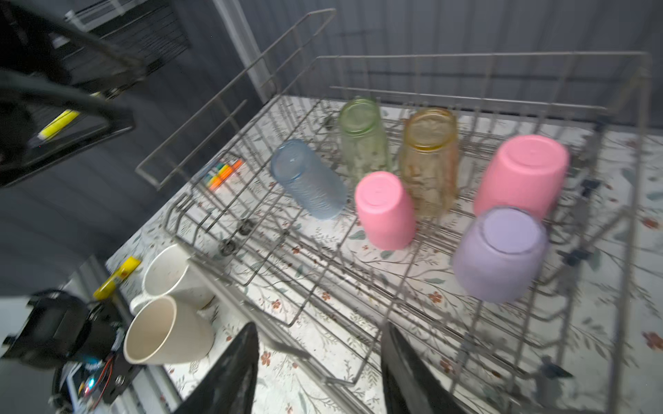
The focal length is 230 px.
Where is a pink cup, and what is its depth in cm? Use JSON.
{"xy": [385, 207], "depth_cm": 27.5}
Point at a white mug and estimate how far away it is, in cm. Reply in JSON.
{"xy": [173, 269], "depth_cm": 44.0}
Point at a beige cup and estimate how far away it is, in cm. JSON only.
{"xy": [157, 325], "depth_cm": 36.0}
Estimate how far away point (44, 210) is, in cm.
54.3
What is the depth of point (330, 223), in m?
0.460
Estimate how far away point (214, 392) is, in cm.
6.1
